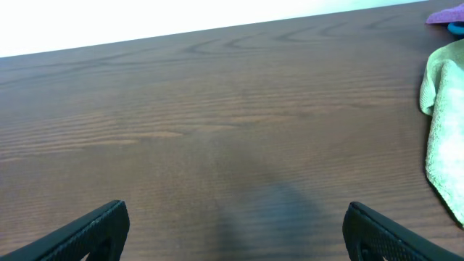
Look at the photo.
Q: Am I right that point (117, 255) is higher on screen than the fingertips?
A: No.
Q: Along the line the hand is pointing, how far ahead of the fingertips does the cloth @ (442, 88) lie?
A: Close to 0.239 meters.
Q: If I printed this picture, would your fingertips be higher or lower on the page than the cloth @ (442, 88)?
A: The fingertips are lower in the picture.
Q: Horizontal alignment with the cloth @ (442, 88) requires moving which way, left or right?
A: Confirmed: right.
